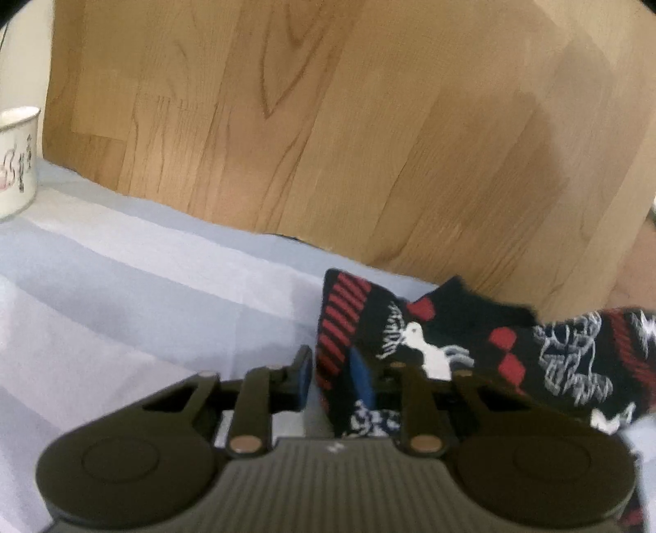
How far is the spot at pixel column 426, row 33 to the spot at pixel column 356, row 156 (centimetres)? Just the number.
12.3
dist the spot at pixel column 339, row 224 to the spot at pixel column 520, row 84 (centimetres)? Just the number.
21.4
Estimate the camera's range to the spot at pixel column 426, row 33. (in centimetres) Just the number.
17.0
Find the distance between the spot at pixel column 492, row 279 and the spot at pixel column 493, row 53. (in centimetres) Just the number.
23.2
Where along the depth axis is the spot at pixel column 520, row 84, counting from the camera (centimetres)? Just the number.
18.4
